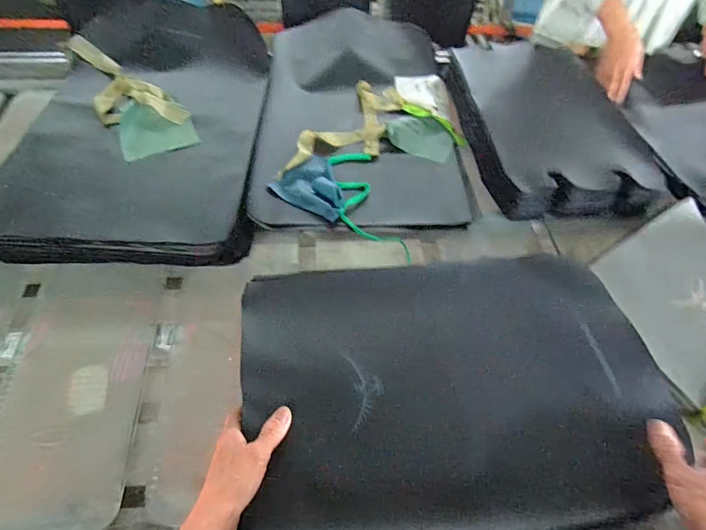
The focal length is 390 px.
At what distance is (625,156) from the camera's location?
0.74 m

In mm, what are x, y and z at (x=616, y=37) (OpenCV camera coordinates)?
(584, -505, 866)

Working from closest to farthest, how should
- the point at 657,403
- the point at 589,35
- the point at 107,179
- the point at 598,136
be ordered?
1. the point at 657,403
2. the point at 107,179
3. the point at 598,136
4. the point at 589,35

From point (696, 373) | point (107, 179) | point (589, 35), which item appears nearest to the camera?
point (696, 373)

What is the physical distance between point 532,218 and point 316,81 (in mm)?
559

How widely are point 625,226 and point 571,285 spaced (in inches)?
10.78

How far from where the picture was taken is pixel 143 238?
624 millimetres

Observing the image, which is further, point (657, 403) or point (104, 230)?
point (104, 230)

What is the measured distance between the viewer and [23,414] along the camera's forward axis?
20.56 inches

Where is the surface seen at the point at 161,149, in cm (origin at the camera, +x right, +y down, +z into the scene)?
(-35.4, -21.4, 72.1)

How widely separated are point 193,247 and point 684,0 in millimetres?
1256

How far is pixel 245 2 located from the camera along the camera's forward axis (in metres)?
2.13

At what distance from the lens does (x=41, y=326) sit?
0.58 m

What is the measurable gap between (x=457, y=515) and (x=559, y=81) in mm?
887

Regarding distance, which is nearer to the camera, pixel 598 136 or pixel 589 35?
pixel 598 136

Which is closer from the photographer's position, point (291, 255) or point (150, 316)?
point (150, 316)

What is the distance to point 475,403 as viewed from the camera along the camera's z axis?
1.651ft

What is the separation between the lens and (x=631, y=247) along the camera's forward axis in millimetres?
684

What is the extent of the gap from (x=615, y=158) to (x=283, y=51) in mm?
732

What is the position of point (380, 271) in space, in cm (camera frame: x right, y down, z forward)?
(3.8, 0.9, 54.0)

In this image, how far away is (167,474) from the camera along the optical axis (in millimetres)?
490

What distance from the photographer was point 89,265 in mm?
620

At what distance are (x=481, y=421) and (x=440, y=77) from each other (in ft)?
2.67
